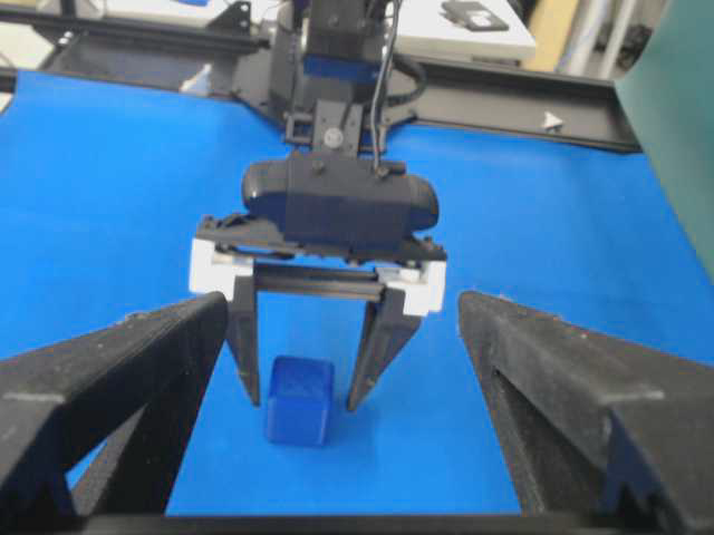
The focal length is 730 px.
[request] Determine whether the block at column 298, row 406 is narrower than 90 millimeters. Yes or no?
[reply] Yes.
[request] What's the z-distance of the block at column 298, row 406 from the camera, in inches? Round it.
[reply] About 17 inches.
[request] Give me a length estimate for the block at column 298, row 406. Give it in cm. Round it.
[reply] About 5 centimeters.
